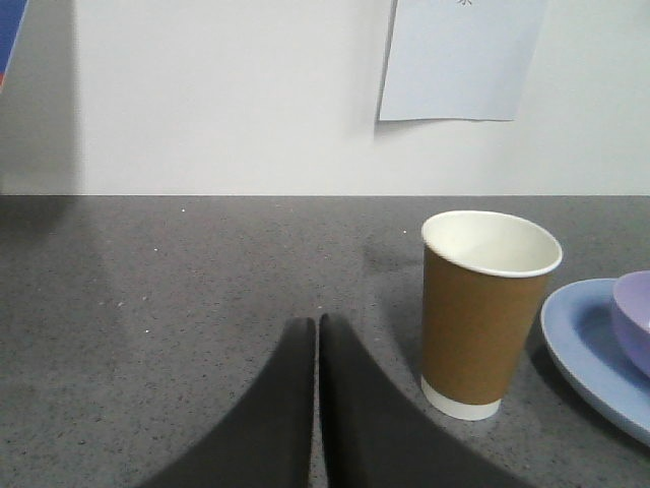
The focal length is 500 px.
- How far into the scene is the surface at <31, 230>, counting from the camera in millimeters?
- About 582 millimetres.
- For this image, is the surface at <160, 164> less than 400 millimetres away from the camera?
- No.
- Tell me how far it is between the surface at <31, 230> and the surface at <291, 208>. [millimeters]
- About 309 millimetres.
- is the surface at <595, 438> closer than 800 millimetres to the camera
- Yes.
- From the camera's point of view, which is nearer: the surface at <283, 420> or the surface at <291, 208>?
- The surface at <283, 420>.
- Please report the distance between the lens and the surface at <60, 438>. [millimeters]
- About 328 millimetres.
